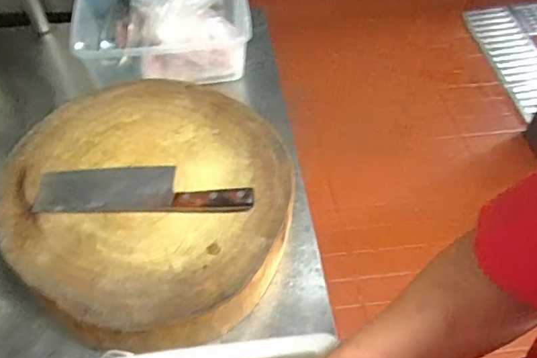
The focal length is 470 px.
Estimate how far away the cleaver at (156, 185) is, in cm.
68.0
